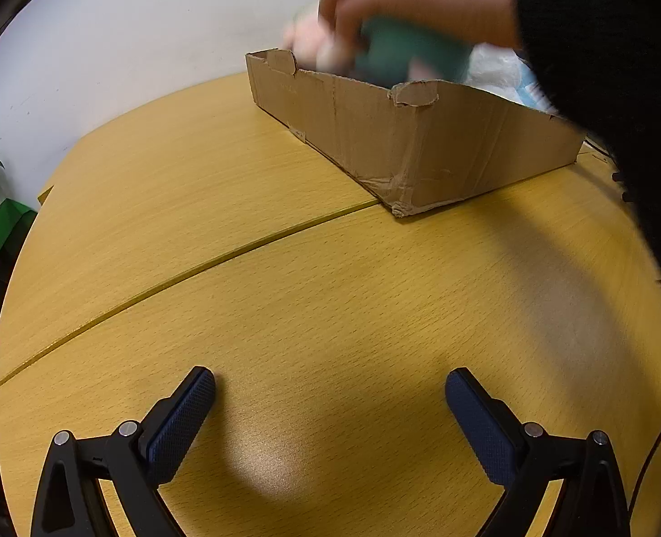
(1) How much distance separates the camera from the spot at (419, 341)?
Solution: 122 millimeters.
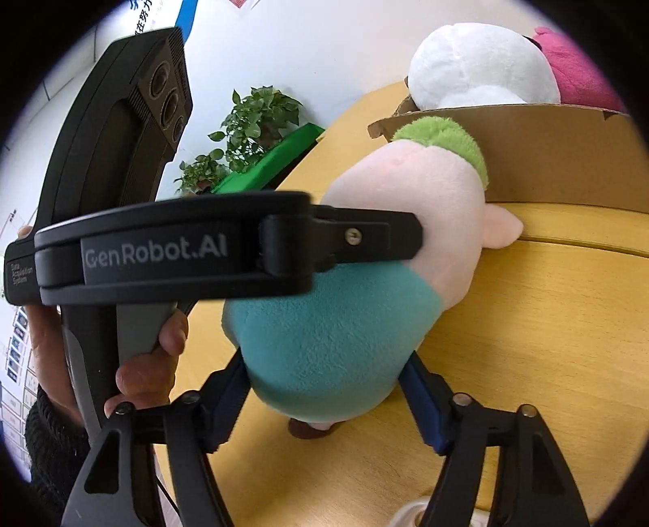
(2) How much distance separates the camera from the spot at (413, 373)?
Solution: 93 millimeters.
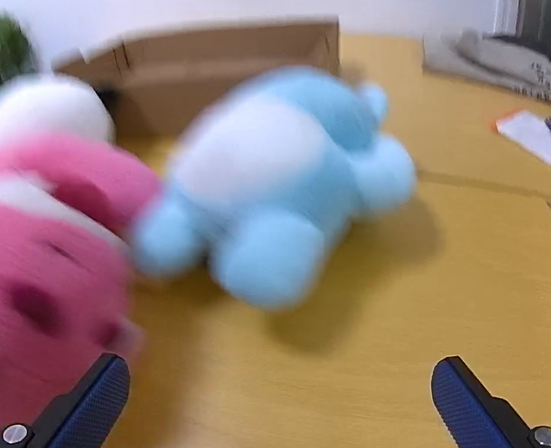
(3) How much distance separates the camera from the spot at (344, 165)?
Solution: 195 millimeters.
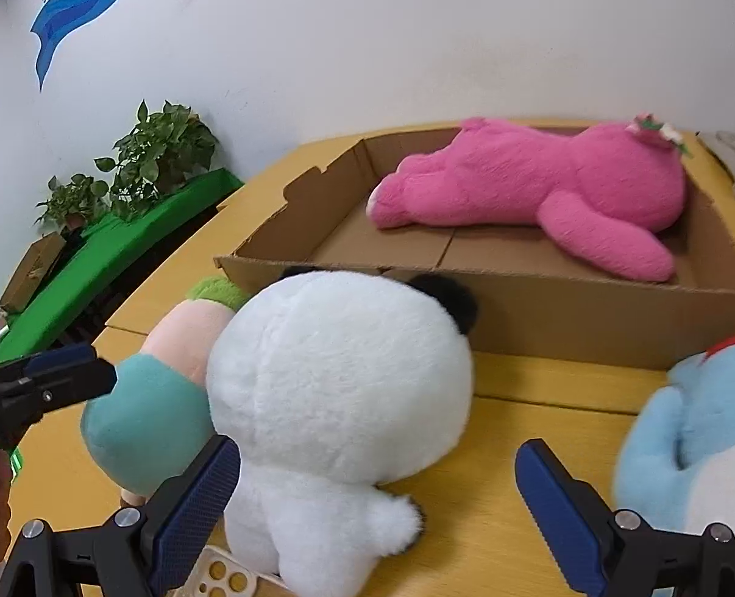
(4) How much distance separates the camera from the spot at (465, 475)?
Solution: 208 millimeters.
